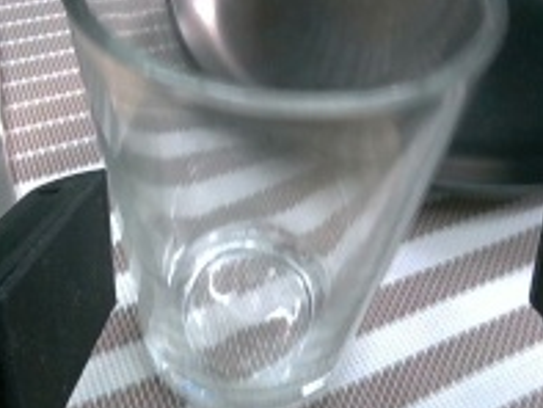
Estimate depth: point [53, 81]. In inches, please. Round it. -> about 9 in
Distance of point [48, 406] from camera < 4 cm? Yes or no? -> no
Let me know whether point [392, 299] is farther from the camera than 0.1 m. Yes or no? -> yes
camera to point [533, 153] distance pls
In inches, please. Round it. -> about 8 in
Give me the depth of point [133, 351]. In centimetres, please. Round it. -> about 16 cm
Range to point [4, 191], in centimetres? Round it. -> about 19 cm
